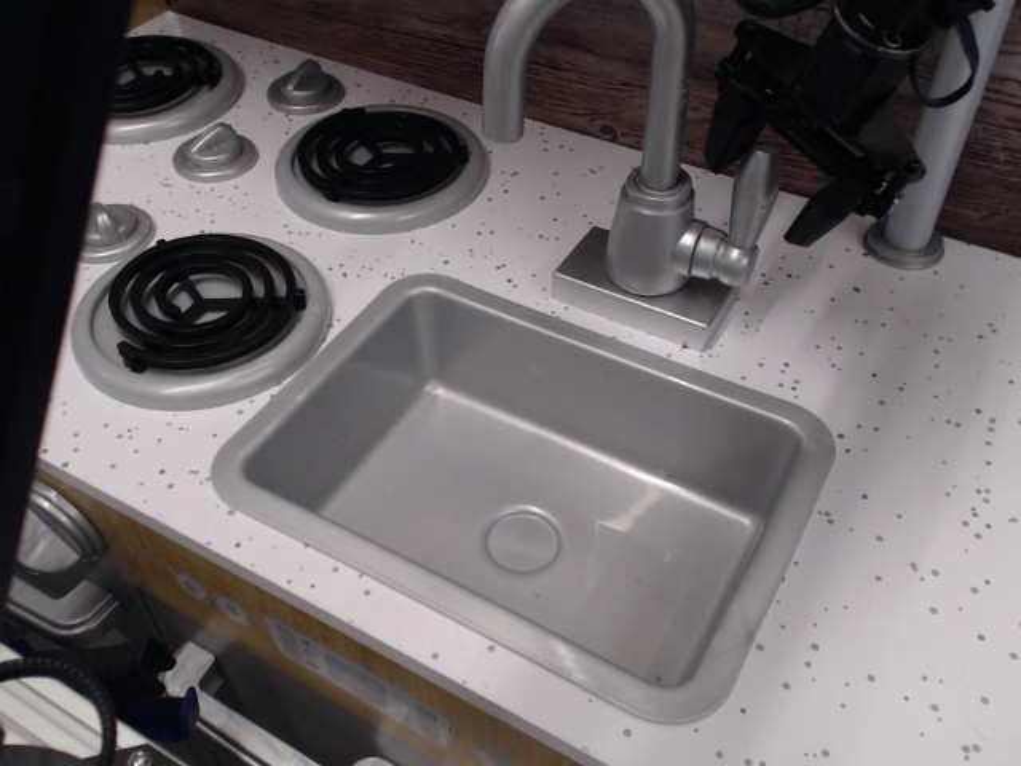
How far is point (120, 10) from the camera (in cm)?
13.0
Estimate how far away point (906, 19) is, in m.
0.35
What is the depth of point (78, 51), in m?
0.13
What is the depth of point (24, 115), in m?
0.13
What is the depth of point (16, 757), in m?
0.26
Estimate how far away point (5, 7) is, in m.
0.12
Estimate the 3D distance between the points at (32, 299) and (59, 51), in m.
0.04
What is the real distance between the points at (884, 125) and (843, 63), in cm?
4.1
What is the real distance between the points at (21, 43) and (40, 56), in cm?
0.3
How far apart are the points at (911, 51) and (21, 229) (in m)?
0.34
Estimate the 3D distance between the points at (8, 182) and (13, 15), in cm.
2.2
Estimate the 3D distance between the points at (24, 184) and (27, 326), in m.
0.02
